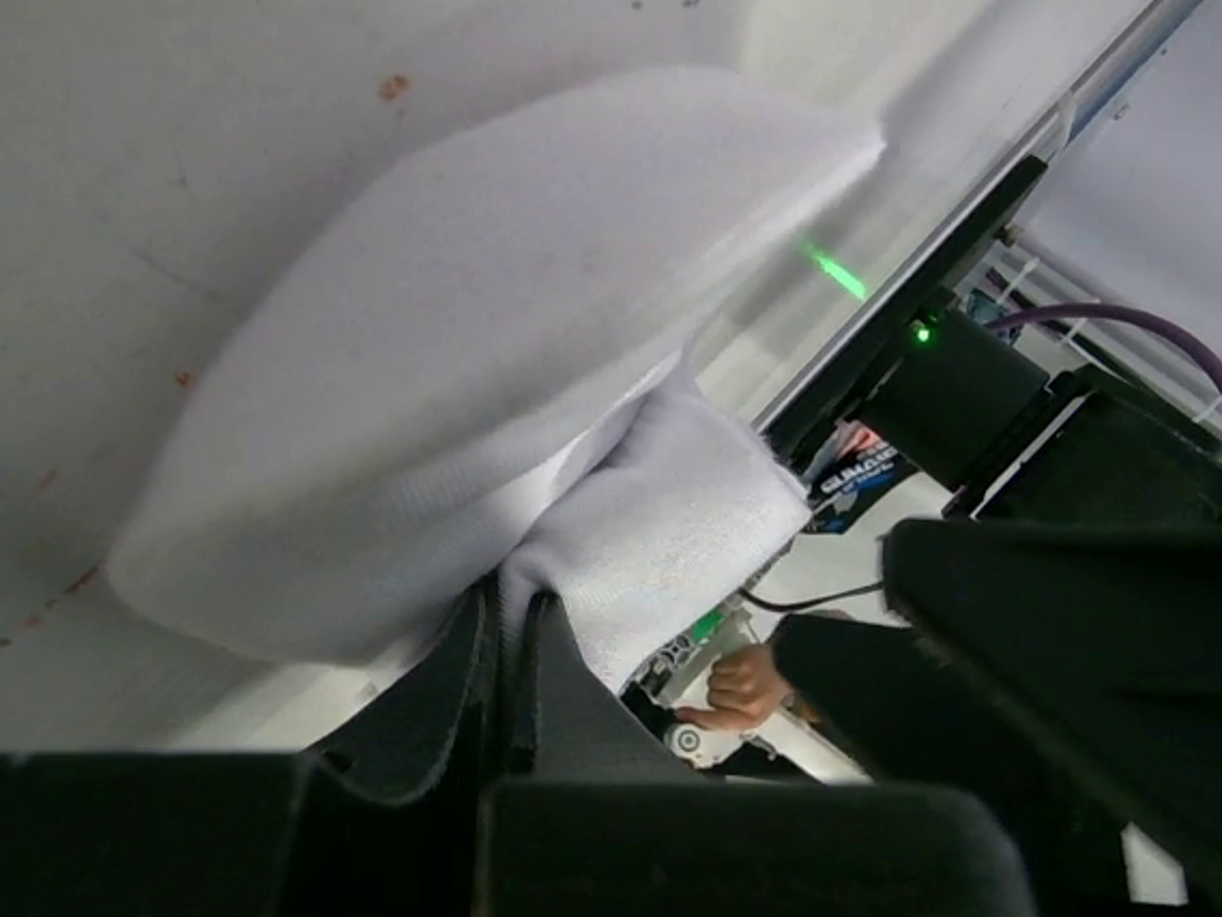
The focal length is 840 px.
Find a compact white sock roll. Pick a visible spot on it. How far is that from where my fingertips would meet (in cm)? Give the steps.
Where the fingertips would meet: at (519, 606), depth ≈ 14.9 cm
Compact white sock roll: at (454, 355), depth ≈ 6.9 cm
Ahead = object depth − fingertip depth = 6.9 − 14.9 = -8.0 cm
Right of the fingertips ≈ -0.2 cm
Down from the fingertips ≈ -3.0 cm
Straight-line distance = √(ahead² + right² + down²) = √((-8.0)² + (-0.2)² + (-3.0)²) = 8.5 cm
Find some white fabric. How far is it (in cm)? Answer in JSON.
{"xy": [692, 505], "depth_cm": 15.0}
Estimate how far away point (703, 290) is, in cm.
7.1
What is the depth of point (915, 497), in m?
0.83
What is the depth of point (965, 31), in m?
0.17
